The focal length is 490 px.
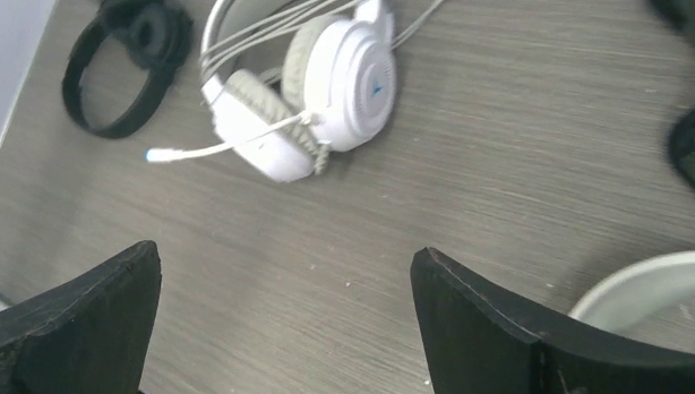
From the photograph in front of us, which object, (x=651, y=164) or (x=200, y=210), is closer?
(x=651, y=164)

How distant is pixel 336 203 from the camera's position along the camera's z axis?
0.424 m

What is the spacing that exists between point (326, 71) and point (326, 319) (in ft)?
0.657

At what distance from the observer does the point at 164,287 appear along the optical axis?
46.5 cm

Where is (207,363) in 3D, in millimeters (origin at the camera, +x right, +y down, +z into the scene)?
(-128, 152, 434)

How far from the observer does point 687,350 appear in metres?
0.329

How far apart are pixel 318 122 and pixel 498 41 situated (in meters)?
0.168

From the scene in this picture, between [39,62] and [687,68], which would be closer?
[687,68]

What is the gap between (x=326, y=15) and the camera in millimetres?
364

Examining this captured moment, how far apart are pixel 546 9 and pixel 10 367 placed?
42.6cm

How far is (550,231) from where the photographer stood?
36.7 cm

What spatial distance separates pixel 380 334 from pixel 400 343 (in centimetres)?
1.6

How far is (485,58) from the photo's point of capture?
1.336 feet

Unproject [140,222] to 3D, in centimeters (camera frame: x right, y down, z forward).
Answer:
(-21.6, 2.7, 49.0)

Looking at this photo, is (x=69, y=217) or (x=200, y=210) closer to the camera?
(x=200, y=210)

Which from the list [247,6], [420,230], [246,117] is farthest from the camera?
[247,6]

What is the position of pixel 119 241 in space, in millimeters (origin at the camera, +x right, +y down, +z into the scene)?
(-241, 47, 494)

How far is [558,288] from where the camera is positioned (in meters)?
0.359

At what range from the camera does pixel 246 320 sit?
430 mm

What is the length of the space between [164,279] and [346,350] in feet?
0.647

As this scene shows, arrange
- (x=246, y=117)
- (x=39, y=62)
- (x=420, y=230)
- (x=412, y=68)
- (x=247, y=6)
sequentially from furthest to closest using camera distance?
1. (x=39, y=62)
2. (x=247, y=6)
3. (x=412, y=68)
4. (x=420, y=230)
5. (x=246, y=117)

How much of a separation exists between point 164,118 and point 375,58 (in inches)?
10.12

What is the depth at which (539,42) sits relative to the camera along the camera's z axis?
39.5 centimetres
